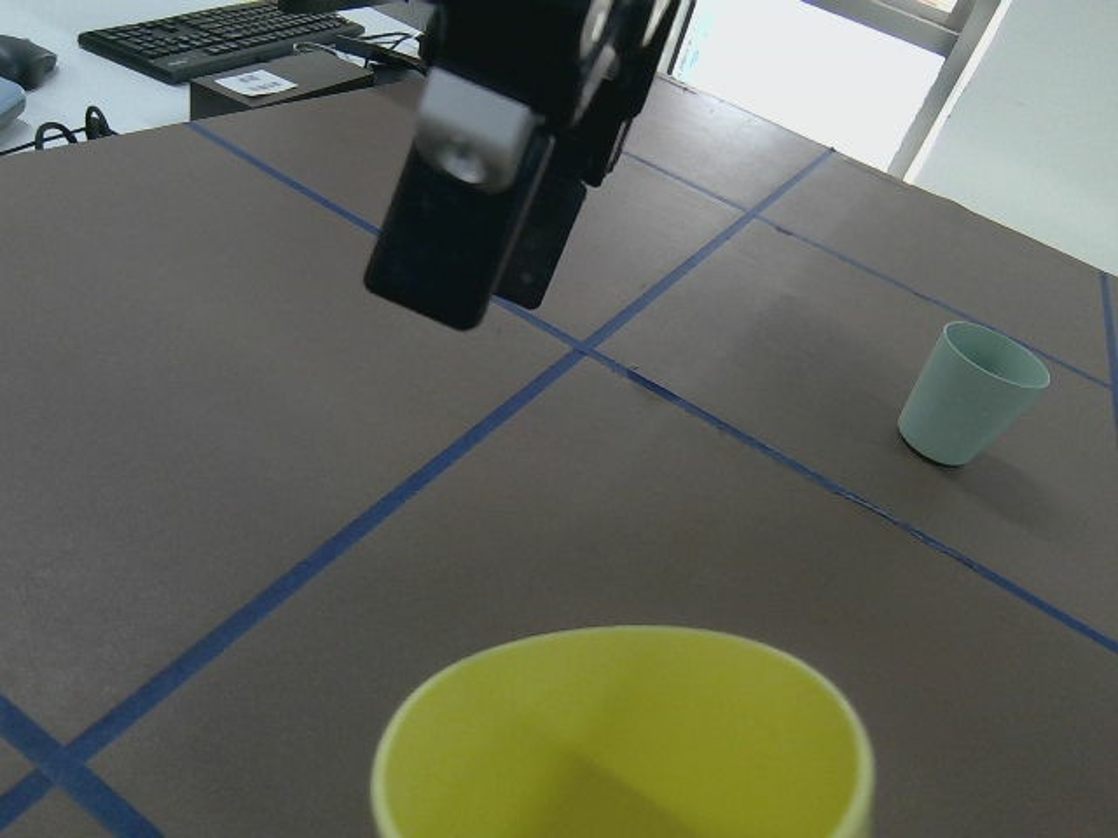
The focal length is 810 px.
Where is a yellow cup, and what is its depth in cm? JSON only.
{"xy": [622, 732], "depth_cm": 16.6}
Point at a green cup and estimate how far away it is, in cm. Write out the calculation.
Pixel: (980, 379)
Opposite edges: (942, 463), (1005, 336)
Size in pixels = √((1005 − 942)² + (463 − 336)²) = 142 px
Physical size ≈ 10.1 cm
Depth = focal length × physical size ÷ size in pixels = 810 × 10.1 ÷ 142 = 57.6 cm
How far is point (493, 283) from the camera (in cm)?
14.5
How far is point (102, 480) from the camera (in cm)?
37.4
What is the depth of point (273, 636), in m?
0.337
